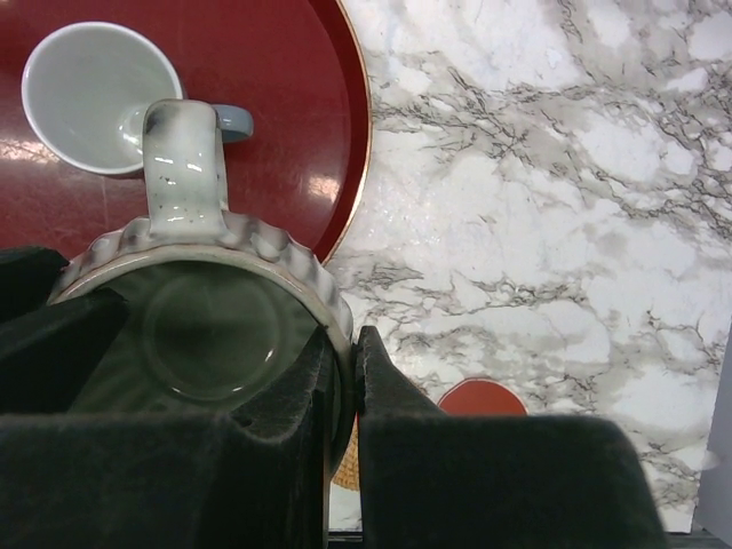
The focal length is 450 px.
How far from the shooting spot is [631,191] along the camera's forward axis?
14.45 inches

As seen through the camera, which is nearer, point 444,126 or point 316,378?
point 316,378

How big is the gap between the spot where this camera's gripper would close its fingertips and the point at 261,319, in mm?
32

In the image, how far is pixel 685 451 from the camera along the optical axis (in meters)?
0.404

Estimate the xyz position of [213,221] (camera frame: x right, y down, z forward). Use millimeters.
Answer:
(-40, -14, 115)

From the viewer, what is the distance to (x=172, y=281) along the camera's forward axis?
14.5 centimetres

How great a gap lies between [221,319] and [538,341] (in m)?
0.286

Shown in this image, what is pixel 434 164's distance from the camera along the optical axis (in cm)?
33.4

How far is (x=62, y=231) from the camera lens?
11.40 inches

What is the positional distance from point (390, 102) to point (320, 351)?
0.255 meters

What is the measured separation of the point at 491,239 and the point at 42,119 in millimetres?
289

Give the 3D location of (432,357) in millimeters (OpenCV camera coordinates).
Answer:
(49, 62, 350)

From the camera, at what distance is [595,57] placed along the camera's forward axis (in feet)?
1.145

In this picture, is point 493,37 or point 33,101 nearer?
point 33,101

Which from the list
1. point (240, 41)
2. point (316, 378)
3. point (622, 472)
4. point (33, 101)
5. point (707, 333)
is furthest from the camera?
point (707, 333)

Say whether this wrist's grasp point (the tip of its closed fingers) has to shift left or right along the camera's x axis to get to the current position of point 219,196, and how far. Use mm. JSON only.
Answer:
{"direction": "left", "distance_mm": 34}

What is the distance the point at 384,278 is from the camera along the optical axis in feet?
1.104

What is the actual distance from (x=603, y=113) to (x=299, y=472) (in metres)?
0.385

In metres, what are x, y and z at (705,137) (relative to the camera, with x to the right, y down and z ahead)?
(0.284, -0.118, 0.375)

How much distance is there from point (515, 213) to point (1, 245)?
357 millimetres

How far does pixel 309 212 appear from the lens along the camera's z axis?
1.040ft

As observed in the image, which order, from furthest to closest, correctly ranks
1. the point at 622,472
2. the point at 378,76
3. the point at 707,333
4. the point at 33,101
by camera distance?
the point at 707,333 > the point at 378,76 > the point at 33,101 > the point at 622,472

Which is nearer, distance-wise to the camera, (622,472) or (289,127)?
(622,472)

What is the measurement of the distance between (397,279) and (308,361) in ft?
0.765

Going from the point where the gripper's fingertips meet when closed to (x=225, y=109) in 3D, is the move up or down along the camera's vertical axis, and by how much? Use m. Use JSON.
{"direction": "up", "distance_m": 0.110}

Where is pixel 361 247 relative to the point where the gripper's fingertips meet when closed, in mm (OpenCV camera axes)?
(0, -42, 182)

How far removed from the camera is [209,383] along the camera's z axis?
6.36 inches
